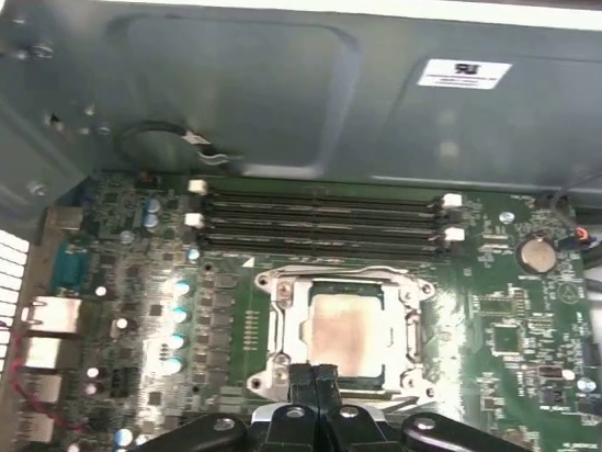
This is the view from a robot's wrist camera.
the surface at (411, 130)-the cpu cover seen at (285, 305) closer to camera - The surface at (411, 130).
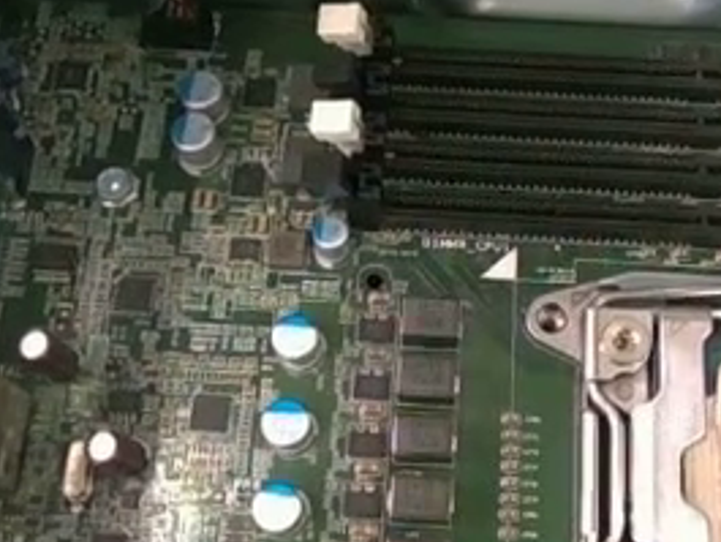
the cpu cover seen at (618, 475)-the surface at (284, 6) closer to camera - The cpu cover seen at (618, 475).
